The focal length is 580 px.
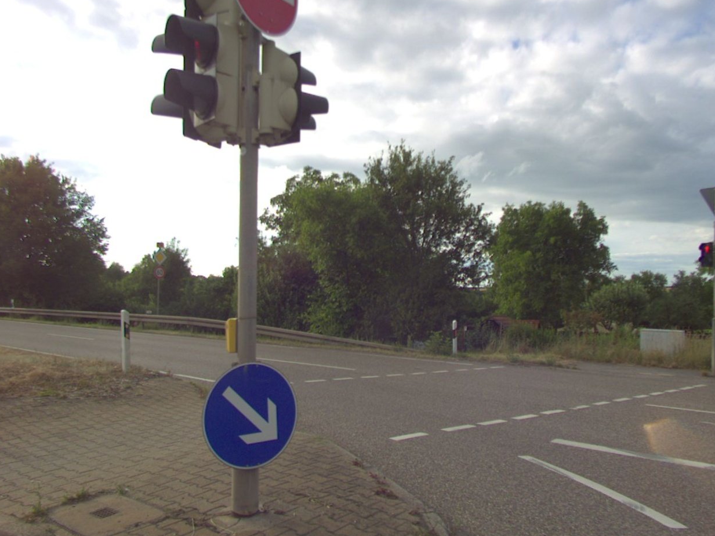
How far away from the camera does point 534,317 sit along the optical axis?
55.6m

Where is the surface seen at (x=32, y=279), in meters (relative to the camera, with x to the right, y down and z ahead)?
(-23.98, 0.78, 41.60)

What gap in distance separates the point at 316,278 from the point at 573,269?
35093 mm

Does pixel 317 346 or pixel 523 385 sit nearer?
pixel 523 385

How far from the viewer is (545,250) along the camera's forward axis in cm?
5319

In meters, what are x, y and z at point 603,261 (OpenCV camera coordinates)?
(21.72, -0.56, 52.26)

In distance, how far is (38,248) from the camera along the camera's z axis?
140 feet

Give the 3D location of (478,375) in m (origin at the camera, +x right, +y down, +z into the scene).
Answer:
(2.64, 2.31, 12.80)

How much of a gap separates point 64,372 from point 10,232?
3661cm

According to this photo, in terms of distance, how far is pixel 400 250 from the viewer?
69.4ft

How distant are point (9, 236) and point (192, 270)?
15.4m

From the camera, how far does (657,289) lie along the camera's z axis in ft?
202

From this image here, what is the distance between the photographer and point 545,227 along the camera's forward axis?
54.0m

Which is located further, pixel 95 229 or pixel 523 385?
pixel 95 229

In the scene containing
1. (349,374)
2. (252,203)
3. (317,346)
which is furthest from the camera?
(317,346)

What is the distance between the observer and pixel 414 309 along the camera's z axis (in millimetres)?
20872

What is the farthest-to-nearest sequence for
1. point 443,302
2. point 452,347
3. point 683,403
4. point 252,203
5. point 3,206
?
point 3,206 > point 452,347 > point 443,302 > point 683,403 > point 252,203

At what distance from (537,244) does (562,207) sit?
6.61 meters

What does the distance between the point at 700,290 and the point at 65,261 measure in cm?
5935

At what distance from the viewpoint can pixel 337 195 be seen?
2301 cm

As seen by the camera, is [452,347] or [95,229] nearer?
[452,347]

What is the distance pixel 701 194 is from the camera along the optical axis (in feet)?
46.7

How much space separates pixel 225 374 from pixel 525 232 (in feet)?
160
